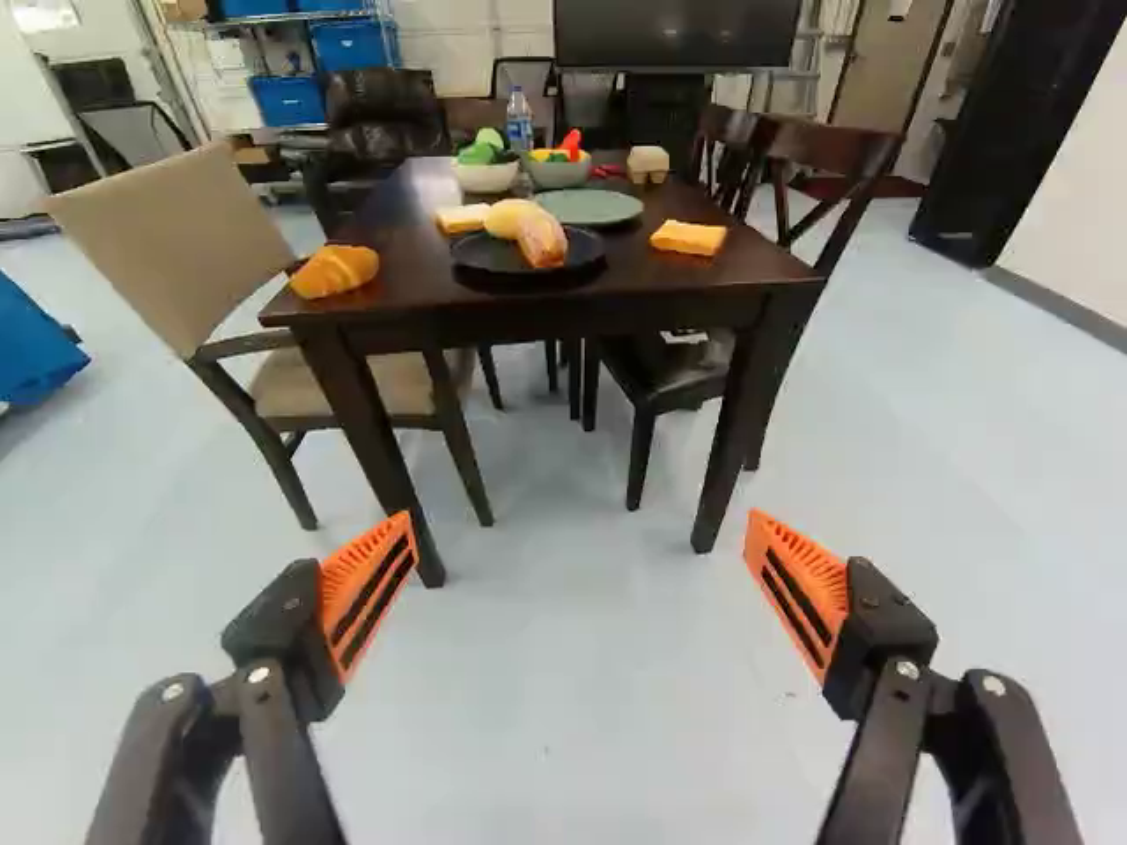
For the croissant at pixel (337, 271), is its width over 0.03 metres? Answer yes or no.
Yes.
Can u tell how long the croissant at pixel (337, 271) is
Approx. 0.122 metres.
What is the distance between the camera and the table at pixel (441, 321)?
Approx. 0.588 metres.
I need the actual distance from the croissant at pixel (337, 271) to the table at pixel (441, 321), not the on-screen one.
Approx. 0.151 metres.
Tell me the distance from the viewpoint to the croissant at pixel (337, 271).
Approx. 0.570 metres.
